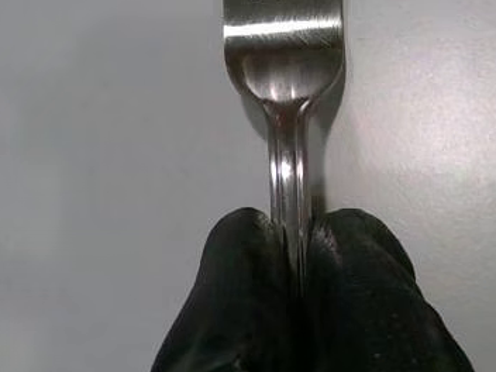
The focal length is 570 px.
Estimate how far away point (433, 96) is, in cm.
11.3
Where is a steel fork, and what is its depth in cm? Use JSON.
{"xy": [282, 26], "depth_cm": 10.6}
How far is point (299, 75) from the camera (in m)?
0.105
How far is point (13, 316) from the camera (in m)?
0.124
